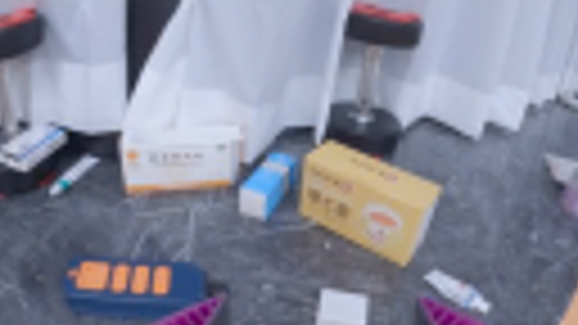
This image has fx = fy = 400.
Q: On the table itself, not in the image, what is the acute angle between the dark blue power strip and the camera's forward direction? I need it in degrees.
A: 80
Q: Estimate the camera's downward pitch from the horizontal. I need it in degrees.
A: 30
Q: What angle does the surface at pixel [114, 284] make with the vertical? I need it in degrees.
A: 87
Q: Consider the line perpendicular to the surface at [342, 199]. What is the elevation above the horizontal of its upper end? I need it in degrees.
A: 1
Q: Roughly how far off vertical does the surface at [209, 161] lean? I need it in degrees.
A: 1
